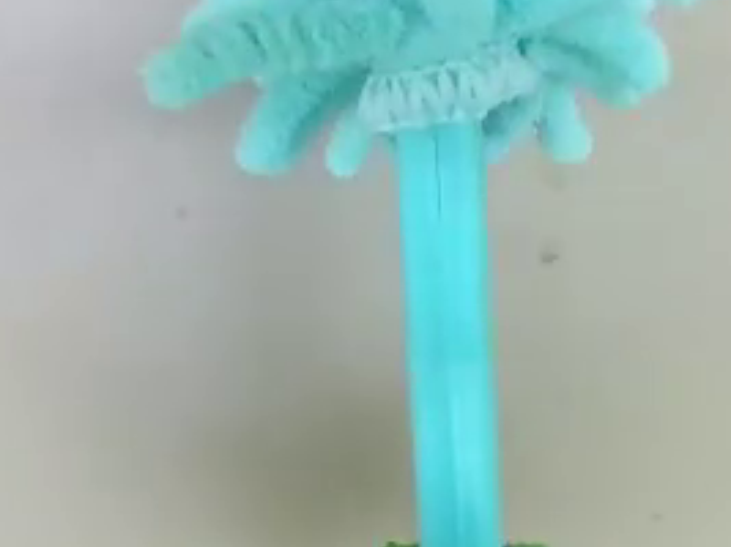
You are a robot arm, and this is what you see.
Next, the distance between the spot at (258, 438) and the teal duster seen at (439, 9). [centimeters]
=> 17.8cm.
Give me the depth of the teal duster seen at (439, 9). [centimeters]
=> 10.0cm.
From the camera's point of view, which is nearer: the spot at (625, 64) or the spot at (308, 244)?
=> The spot at (625, 64).
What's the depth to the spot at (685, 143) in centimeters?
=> 26.3cm.
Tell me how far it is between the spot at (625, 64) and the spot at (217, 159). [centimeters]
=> 15.2cm.
